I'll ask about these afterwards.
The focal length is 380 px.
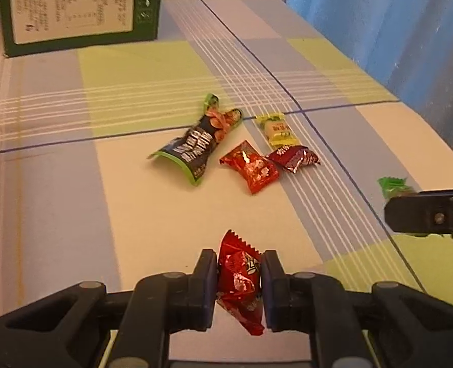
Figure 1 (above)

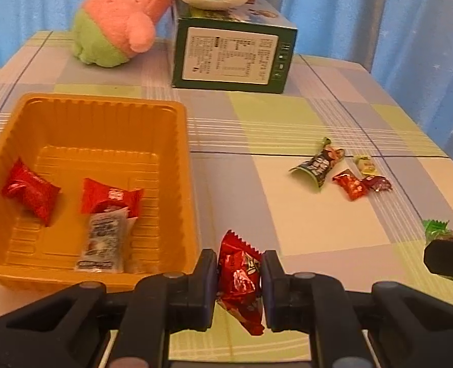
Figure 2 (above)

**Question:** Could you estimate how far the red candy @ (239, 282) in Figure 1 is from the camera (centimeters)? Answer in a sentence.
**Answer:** It's about 13.8 centimetres away.

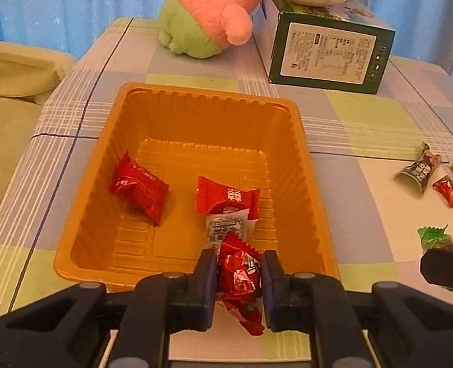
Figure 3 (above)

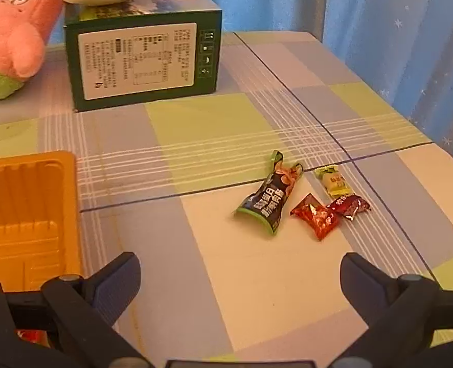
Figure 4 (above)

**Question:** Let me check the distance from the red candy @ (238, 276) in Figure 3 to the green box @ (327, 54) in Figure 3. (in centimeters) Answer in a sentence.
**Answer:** That's roughly 53.3 centimetres.

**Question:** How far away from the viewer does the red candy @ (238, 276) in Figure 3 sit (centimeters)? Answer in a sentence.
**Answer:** It's 13.9 centimetres away.

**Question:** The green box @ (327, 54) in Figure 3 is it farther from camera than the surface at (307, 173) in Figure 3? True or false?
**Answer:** true

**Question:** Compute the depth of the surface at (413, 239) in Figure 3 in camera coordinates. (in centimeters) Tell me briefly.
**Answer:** Roughly 40.4 centimetres.

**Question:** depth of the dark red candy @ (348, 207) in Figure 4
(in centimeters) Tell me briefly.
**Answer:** 39.3 centimetres, roughly.

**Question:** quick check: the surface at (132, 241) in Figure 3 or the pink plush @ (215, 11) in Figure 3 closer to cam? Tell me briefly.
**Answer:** Should be the surface at (132, 241) in Figure 3.

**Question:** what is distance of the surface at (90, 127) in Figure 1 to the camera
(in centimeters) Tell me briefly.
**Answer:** Maybe 34.0 centimetres.

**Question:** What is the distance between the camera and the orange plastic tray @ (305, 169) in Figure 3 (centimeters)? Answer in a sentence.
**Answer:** The camera is 37.1 centimetres from the orange plastic tray @ (305, 169) in Figure 3.

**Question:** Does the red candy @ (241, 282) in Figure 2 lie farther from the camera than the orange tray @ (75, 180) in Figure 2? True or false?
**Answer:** false

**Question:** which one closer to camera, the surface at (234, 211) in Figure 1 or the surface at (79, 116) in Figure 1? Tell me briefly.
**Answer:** The surface at (234, 211) in Figure 1, I think.

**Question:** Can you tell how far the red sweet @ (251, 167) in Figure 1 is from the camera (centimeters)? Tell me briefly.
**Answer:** About 31.8 centimetres.

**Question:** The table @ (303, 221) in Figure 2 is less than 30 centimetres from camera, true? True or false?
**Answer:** false

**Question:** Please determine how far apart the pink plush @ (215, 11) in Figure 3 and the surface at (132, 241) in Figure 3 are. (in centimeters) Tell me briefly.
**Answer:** Estimated: 41.7 centimetres.

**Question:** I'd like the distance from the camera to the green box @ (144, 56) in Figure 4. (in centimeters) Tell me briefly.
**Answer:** Close to 46.4 centimetres.

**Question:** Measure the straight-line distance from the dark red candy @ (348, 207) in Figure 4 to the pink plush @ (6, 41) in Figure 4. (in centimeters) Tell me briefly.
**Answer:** About 48.2 centimetres apart.

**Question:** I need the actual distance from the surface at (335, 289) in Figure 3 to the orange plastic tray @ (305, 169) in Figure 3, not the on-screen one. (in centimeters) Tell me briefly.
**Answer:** Around 28.4 centimetres.

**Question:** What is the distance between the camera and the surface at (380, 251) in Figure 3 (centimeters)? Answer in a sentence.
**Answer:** The surface at (380, 251) in Figure 3 sits about 38.4 centimetres away.

